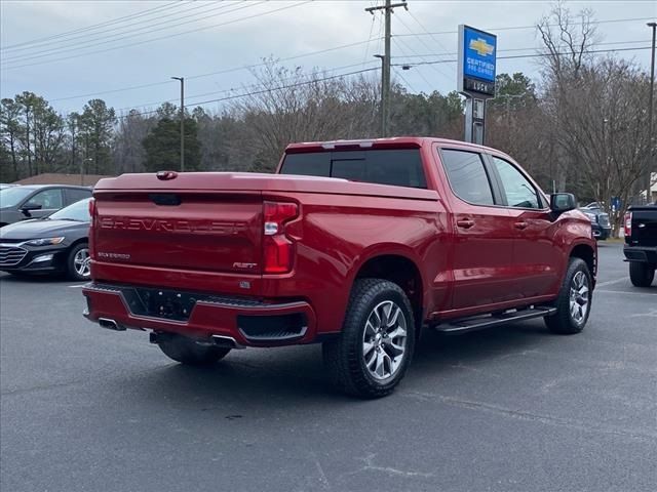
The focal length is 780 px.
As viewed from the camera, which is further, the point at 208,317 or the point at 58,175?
the point at 58,175

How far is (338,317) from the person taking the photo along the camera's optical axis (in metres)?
5.35

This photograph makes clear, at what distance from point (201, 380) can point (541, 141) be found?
37662 millimetres

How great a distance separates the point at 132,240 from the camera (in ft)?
18.5

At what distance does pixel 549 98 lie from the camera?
3556 centimetres

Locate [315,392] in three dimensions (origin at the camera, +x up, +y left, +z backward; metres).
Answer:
(-1.13, 0.10, -6.02)

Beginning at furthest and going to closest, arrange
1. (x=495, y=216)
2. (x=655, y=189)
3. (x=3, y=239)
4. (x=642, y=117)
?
1. (x=655, y=189)
2. (x=642, y=117)
3. (x=3, y=239)
4. (x=495, y=216)

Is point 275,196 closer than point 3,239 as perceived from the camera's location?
Yes

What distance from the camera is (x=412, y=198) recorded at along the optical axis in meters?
6.03

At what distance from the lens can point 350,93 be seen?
37750 mm

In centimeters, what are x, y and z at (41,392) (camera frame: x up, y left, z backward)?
(-115, 225, -609)

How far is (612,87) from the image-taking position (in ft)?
98.6

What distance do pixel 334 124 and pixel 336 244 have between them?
95.3 ft

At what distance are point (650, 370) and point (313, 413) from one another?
315 centimetres

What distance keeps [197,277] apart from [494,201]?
3138mm

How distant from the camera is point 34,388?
20.3 feet

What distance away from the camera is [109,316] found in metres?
5.73

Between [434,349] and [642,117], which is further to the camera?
[642,117]

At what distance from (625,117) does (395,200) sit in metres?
26.5

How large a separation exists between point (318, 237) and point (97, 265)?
1888mm

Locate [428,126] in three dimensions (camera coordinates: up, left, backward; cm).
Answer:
(821, -687, -5341)

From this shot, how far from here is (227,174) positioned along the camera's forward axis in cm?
514

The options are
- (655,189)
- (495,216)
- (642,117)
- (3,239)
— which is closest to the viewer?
(495,216)
